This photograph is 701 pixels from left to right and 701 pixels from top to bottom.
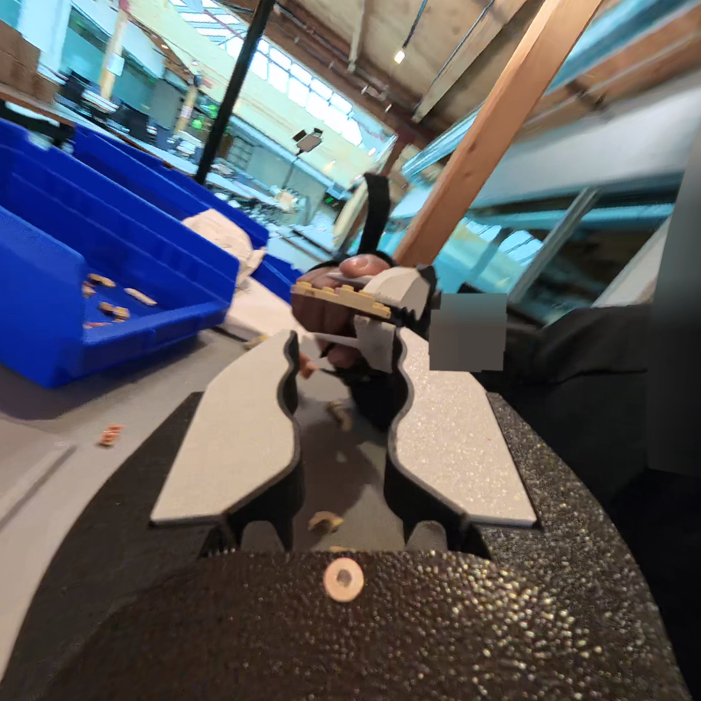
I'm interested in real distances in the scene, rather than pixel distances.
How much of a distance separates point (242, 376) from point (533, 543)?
0.266 feet

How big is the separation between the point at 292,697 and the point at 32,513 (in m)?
0.189

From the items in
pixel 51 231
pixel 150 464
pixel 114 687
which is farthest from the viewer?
pixel 51 231

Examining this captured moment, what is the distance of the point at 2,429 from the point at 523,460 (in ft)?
0.825

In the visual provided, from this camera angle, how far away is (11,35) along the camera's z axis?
67.96 inches

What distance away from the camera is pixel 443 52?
408.8cm

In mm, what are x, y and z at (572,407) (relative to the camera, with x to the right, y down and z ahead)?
(211, 55, 307)

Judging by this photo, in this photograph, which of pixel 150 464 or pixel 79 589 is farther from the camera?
pixel 150 464

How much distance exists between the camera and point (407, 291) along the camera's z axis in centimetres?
17.9

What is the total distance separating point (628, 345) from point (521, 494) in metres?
0.339

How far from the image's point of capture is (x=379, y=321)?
0.161 m

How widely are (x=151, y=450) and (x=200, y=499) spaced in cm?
2.0

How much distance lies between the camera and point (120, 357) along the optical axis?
0.236 metres

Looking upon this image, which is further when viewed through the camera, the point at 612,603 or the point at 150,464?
the point at 150,464

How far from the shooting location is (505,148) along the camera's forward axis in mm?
1544

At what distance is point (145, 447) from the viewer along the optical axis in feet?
0.243

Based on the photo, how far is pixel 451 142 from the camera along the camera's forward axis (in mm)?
4005

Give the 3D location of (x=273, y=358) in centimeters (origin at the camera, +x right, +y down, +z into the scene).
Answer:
(-2.5, 0.3, 10.6)

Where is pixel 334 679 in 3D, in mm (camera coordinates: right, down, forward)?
(-2, 41, 39)

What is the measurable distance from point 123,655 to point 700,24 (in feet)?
13.165

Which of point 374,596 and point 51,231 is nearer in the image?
point 374,596

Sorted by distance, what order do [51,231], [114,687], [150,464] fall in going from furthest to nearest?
[51,231] > [150,464] > [114,687]

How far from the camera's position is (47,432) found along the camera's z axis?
0.190m
